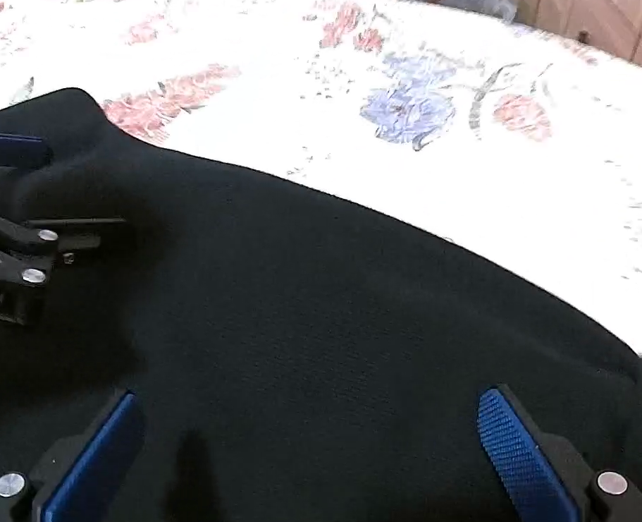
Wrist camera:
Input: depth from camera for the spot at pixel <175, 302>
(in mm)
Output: Roughly 160mm from the viewpoint.
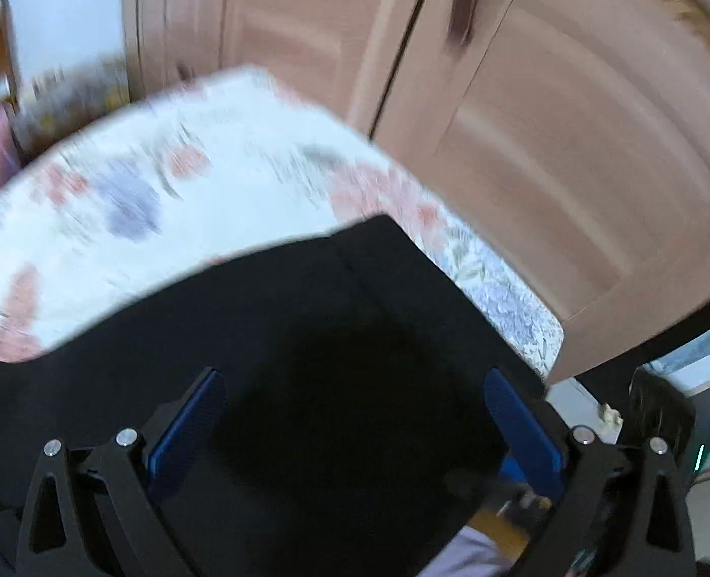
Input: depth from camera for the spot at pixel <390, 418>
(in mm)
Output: Roughly 172mm from the viewpoint.
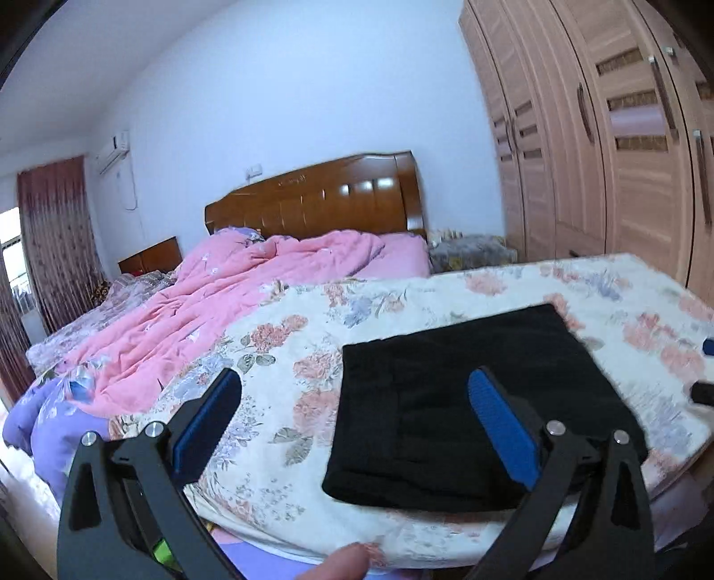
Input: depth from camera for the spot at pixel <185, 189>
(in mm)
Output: Roughly 2160mm from the viewpoint.
